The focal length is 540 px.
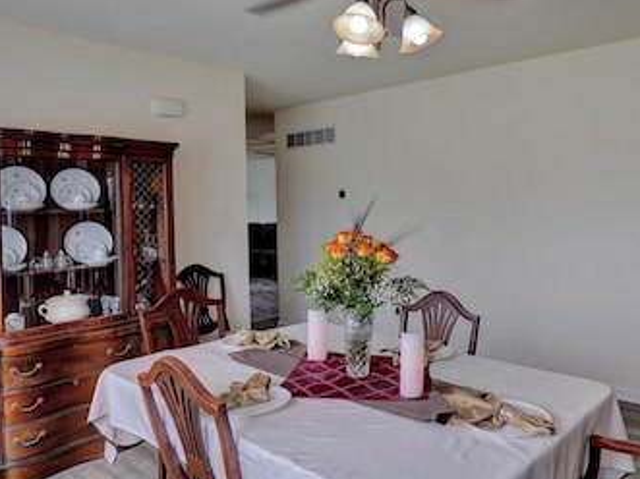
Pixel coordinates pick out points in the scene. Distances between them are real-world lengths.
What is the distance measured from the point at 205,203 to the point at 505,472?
141 inches

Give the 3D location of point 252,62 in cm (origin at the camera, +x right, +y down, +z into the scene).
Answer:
(-49, -141, 437)

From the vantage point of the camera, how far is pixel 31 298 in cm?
358

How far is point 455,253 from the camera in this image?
4.67 metres

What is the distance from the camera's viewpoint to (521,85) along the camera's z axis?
4.05 metres

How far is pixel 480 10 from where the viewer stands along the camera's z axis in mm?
2989

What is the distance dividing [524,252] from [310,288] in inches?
100

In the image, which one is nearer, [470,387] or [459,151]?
[470,387]

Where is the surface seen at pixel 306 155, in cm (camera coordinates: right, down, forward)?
(-10, -96, 615)

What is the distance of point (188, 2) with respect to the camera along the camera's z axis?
3.16m

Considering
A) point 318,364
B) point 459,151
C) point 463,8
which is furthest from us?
point 459,151

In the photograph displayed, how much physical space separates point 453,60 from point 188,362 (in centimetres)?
294

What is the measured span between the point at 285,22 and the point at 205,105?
137cm

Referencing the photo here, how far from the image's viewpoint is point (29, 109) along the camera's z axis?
12.5ft

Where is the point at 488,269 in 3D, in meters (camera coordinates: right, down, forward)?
(1.45, 0.26, 4.42)

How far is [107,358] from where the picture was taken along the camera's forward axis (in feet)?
12.0

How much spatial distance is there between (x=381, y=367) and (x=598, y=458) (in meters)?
0.93

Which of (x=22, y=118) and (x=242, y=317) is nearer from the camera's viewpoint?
(x=22, y=118)

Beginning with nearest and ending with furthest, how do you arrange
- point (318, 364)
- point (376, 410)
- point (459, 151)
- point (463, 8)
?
point (376, 410), point (318, 364), point (463, 8), point (459, 151)

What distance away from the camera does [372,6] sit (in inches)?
83.4

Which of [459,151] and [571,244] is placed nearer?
[571,244]

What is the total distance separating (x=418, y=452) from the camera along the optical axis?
5.14ft

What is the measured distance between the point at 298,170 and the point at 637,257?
3.83m
